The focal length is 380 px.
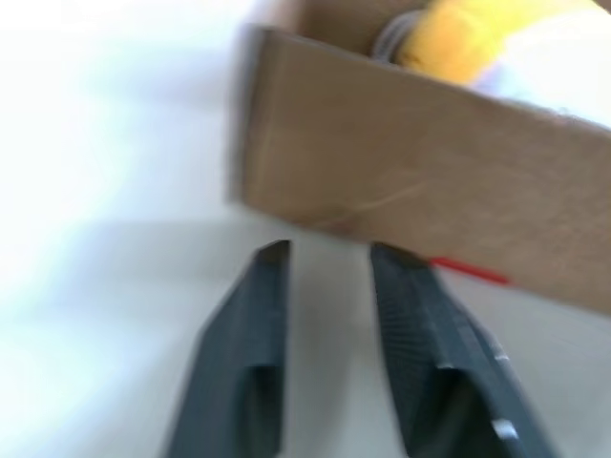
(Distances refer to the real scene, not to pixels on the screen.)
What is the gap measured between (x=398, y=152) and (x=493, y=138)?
0.017 metres

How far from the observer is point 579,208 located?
0.266ft

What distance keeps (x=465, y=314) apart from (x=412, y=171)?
31 millimetres

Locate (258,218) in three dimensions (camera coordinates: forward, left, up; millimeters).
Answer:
(108, 13, 3)

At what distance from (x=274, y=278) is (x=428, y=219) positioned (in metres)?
0.041

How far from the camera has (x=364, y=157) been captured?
0.079 meters

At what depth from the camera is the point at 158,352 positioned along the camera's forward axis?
8.6cm

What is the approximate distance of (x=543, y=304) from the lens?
11.0cm

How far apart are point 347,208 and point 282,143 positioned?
2.4 centimetres

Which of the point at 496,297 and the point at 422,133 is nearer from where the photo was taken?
the point at 422,133

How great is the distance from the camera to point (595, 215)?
3.20 inches

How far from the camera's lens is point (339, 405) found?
7.7 cm

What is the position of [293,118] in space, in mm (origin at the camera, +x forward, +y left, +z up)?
(74, 2, 22)

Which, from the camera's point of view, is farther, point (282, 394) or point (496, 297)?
point (496, 297)

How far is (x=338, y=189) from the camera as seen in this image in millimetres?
89

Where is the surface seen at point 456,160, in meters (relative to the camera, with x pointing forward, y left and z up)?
(0.075, -0.030, 0.014)

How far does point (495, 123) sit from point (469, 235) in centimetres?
3.3

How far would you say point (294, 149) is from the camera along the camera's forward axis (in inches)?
3.20

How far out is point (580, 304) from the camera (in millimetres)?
110
